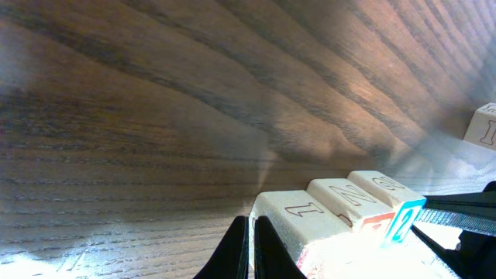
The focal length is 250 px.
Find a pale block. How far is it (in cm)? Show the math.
Position in the image: (360, 210)
Edge pixels: (312, 180), (386, 229)
Span in the image = √((386 − 312)² + (229 − 180)²) = 89 px
True span ≈ 4.0 cm
Distance from the camera = focal length × true span ÷ span in the image = 250 × 4.0 ÷ 89 = 11.2 cm
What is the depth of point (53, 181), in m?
0.064
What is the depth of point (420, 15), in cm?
11.6
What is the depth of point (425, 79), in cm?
14.2
